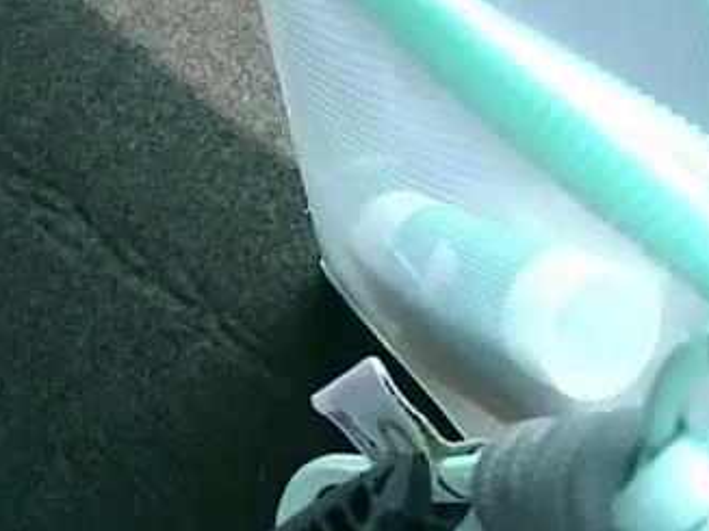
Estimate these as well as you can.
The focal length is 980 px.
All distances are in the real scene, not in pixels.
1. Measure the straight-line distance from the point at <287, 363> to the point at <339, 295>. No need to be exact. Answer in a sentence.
I'd say 2 cm.
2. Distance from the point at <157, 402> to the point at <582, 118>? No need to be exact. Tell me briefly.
Around 19 cm.
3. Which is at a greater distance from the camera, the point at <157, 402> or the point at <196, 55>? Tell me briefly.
Probably the point at <196, 55>.
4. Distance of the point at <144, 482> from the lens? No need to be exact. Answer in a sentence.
It's roughly 25 cm from the lens.
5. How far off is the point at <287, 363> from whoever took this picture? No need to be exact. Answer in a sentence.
It's about 27 cm away.
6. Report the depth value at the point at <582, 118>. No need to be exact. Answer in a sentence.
The camera is 9 cm from the point at <582, 118>.
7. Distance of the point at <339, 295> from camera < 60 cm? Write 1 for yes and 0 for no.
1
